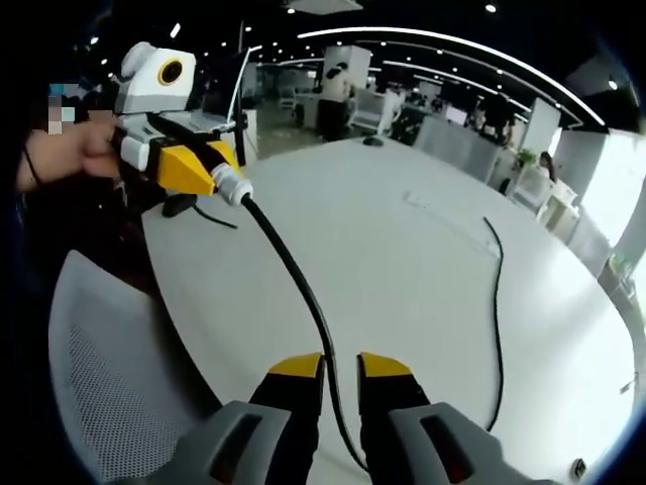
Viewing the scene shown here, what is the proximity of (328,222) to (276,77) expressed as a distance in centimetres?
551.8

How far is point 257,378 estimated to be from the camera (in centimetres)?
20.8

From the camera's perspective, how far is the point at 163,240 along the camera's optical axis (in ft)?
1.122

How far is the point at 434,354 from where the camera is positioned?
248mm

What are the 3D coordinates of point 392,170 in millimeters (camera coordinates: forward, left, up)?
(692, -208, 282)

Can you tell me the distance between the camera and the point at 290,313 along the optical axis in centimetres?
27.8

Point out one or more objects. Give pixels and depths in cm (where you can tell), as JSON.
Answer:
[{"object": "cable", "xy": [294, 272]}, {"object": "gland", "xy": [233, 188], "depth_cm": 10.9}]

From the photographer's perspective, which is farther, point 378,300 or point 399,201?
point 399,201

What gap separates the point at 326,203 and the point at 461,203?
452 millimetres

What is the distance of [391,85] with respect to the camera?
8.147 feet

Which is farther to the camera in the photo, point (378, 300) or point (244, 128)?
point (244, 128)

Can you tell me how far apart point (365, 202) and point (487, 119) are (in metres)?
3.499

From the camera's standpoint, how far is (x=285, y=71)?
12.169ft

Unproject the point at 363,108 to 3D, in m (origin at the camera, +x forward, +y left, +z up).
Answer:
(2.291, -0.402, 1.828)

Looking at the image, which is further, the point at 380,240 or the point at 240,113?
the point at 240,113

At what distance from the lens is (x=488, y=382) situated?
20.9cm

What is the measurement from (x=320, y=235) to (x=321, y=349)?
21.4 cm

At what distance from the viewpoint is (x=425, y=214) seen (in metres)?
0.503
